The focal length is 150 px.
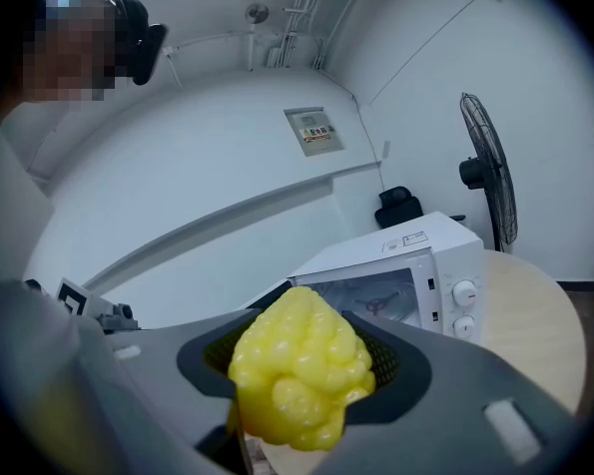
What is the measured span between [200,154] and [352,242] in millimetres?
1255

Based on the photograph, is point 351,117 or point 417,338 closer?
point 417,338

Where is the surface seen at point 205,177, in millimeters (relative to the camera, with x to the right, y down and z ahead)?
(-682, -448, 990)

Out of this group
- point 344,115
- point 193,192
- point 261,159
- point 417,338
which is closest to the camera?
point 417,338

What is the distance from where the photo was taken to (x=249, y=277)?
1156mm

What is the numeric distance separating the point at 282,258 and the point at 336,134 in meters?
1.306

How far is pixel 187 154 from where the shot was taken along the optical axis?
3.142 feet

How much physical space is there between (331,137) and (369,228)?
952 mm

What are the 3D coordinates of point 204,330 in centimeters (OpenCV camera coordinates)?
(-5.2, 5.1, 6.8)

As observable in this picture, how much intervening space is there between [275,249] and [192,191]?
30.58 inches

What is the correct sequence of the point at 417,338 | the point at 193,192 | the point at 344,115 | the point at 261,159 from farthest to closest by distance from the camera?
the point at 344,115
the point at 261,159
the point at 193,192
the point at 417,338

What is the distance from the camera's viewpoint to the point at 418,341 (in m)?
0.056

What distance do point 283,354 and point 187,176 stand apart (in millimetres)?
1314

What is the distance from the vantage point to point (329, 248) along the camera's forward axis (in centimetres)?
57.4

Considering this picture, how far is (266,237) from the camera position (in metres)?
1.210

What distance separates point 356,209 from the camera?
133.1 cm

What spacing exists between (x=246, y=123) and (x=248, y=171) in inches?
18.65

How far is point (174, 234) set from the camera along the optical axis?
995 millimetres

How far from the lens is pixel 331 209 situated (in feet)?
4.455

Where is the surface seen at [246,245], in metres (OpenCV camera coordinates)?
(-0.404, 0.066, 1.169)

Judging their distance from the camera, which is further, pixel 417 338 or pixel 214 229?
pixel 214 229

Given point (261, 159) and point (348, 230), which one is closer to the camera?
point (261, 159)

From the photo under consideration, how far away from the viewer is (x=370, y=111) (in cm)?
122.7
